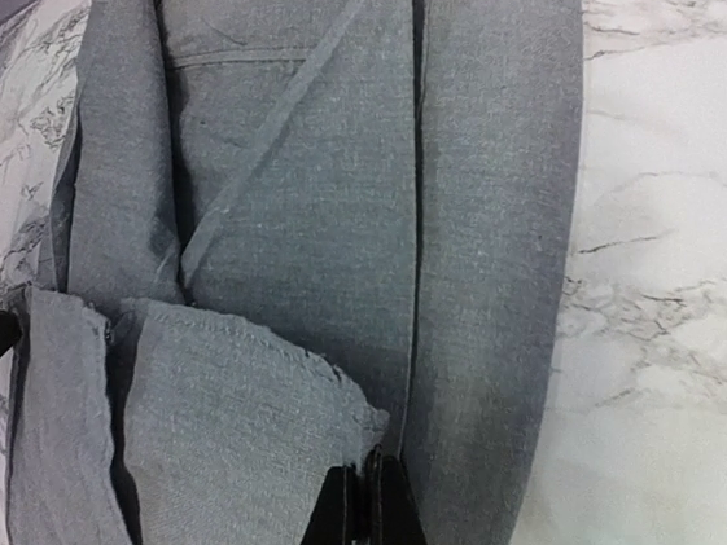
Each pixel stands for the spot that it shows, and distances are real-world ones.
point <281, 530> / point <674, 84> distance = 191 millimetres.
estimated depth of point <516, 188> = 124 millimetres.
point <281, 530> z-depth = 118 millimetres.
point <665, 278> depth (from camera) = 114 millimetres.
